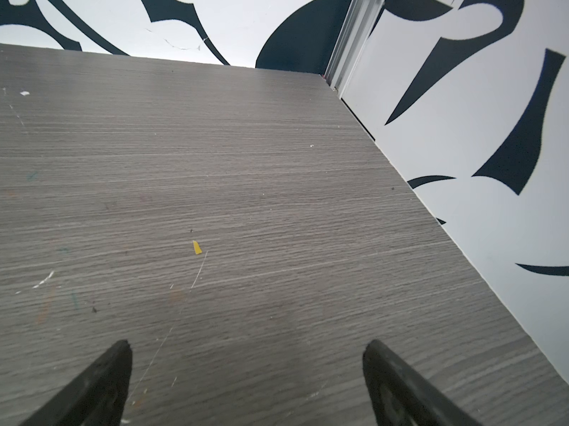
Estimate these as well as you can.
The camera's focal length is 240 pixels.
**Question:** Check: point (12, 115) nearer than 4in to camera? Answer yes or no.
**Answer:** No.

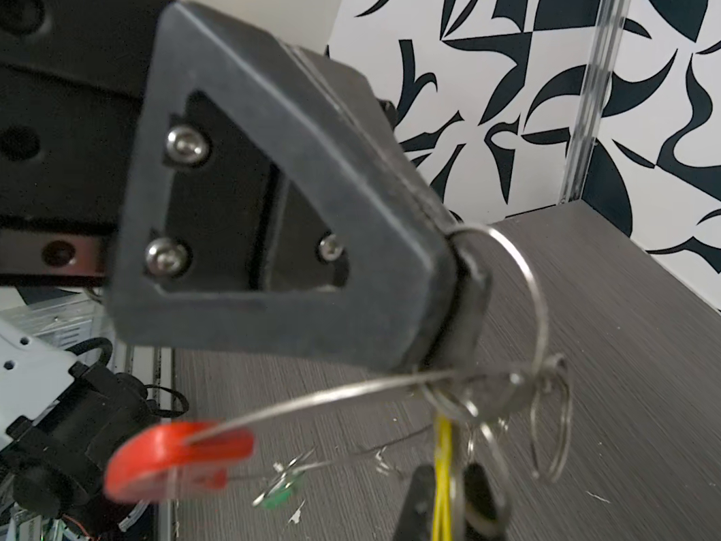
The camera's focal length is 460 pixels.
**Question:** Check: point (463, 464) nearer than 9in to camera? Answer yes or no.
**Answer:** Yes.

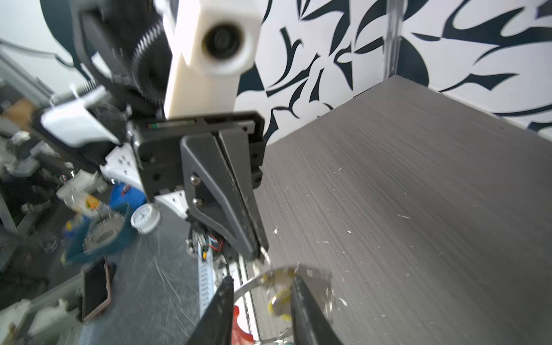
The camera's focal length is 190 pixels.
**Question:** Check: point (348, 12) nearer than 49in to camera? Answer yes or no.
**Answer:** Yes.

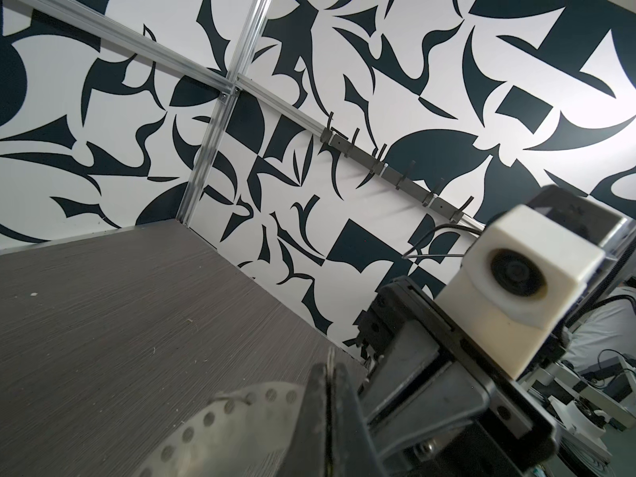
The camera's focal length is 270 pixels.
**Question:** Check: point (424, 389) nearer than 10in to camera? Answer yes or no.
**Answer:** Yes.

